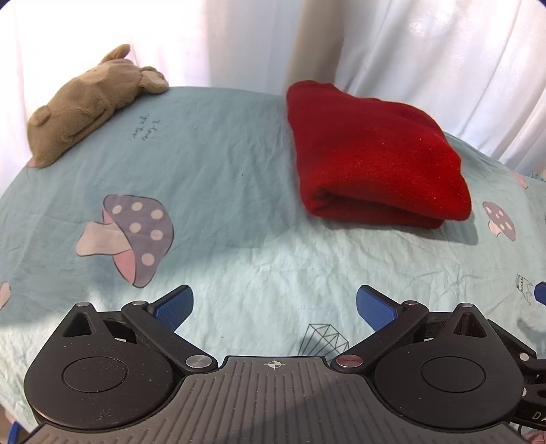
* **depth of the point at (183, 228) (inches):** 11.6
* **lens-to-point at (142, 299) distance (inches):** 9.4
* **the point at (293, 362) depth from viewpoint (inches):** 2.4
